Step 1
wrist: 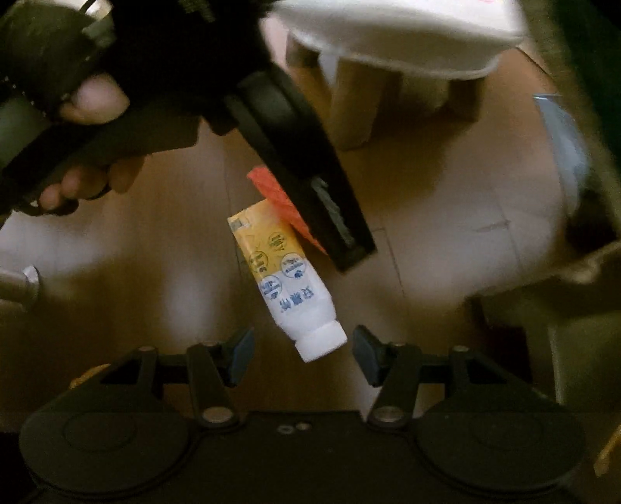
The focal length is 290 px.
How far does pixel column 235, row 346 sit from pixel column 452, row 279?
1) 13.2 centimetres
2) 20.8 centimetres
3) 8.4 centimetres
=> 2)
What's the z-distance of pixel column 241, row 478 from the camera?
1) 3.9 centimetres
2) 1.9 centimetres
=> 1)
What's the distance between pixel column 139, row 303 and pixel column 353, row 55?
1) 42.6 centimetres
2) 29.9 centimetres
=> 2)
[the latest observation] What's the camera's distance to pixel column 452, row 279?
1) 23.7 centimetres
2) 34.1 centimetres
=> 1)
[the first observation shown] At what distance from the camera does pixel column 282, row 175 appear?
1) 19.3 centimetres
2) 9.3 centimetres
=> 2)
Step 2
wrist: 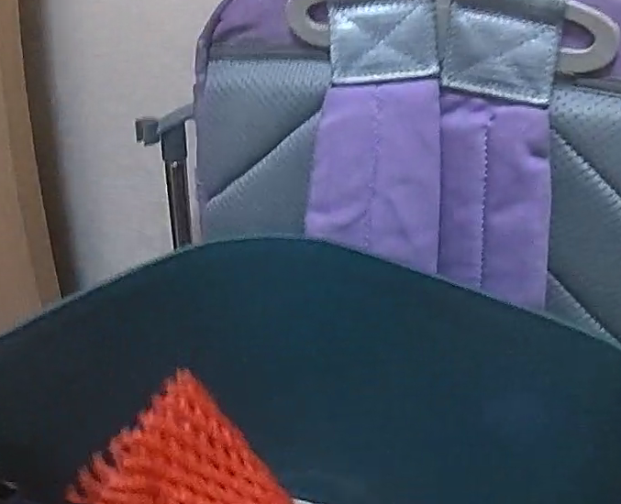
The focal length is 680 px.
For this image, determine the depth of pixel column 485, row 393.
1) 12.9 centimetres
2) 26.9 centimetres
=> 2)
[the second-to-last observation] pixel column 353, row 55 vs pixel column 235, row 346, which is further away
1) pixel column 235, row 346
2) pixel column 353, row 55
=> 2)
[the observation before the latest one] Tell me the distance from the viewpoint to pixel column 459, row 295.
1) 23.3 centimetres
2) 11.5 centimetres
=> 1)
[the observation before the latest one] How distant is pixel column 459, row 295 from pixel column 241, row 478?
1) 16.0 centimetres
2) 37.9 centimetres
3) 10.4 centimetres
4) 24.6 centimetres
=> 4)
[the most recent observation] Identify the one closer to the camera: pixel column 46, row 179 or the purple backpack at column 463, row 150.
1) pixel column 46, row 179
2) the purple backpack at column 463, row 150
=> 2)
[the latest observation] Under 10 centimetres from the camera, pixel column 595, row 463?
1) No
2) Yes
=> 1)
